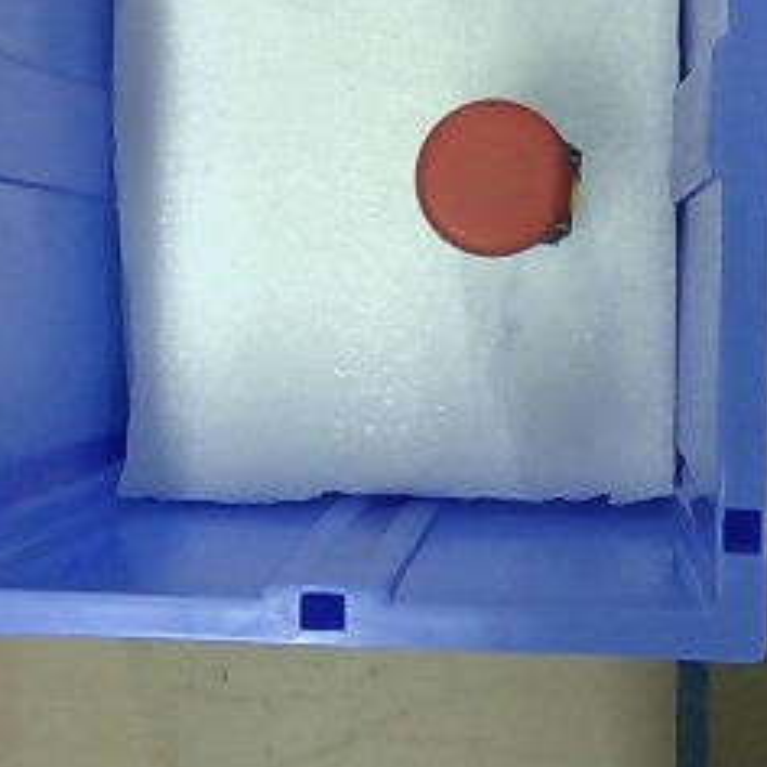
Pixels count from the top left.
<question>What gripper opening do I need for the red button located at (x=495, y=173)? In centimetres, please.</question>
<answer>3.8 cm.</answer>
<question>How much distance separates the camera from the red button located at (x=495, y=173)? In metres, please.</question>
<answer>0.366 m.</answer>
